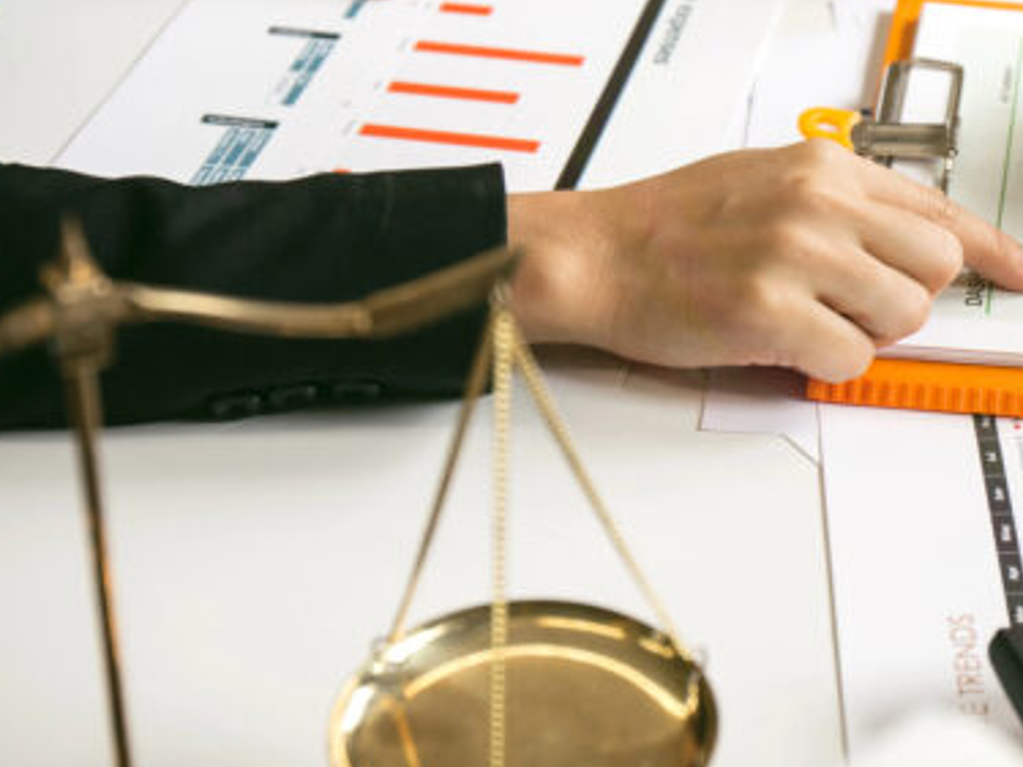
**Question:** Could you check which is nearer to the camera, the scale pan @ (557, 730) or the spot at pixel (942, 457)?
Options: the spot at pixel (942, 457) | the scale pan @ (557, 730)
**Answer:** the scale pan @ (557, 730)

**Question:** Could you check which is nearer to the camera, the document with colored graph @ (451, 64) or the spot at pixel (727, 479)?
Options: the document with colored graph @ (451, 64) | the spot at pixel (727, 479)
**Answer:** the spot at pixel (727, 479)

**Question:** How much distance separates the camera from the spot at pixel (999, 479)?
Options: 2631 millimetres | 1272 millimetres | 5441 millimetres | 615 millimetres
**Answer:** 615 millimetres

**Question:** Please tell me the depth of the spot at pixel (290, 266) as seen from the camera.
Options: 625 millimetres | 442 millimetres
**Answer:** 625 millimetres

